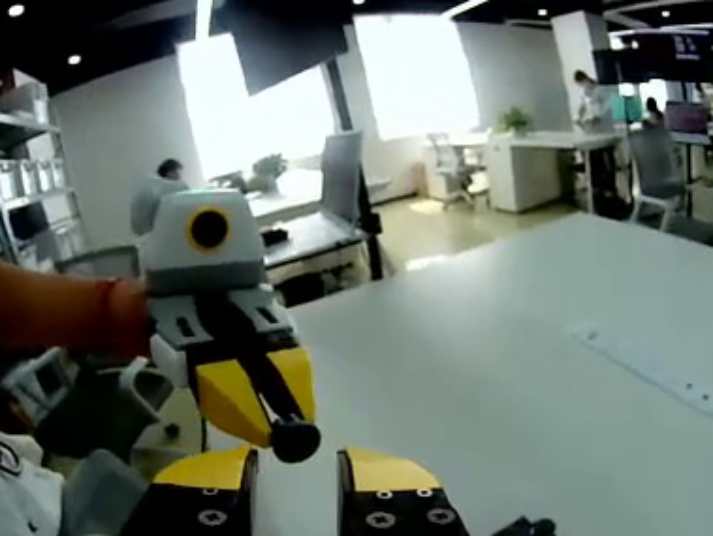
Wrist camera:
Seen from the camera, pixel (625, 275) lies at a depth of 0.7 m.
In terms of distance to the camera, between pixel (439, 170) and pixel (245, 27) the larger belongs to pixel (439, 170).
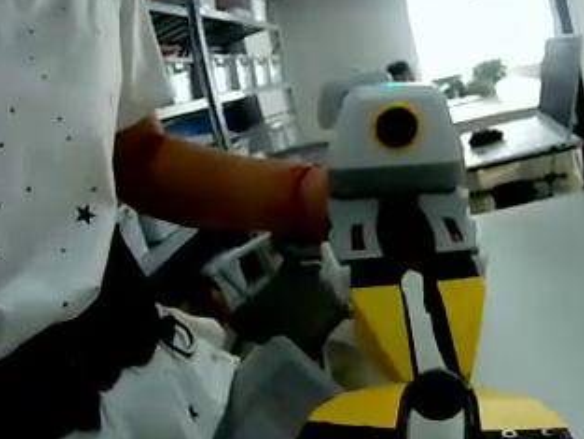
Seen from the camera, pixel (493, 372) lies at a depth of 0.4 m.
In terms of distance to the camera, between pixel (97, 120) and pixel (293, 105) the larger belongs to pixel (293, 105).
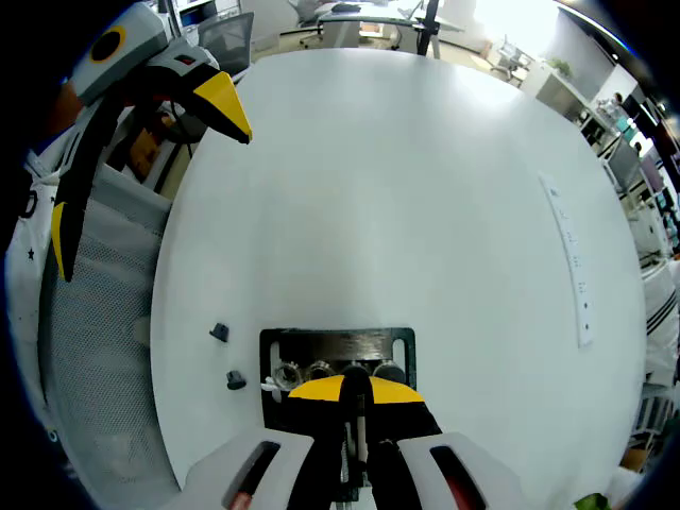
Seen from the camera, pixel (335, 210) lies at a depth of 0.2 m.
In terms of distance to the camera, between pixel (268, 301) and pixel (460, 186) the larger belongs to pixel (460, 186).
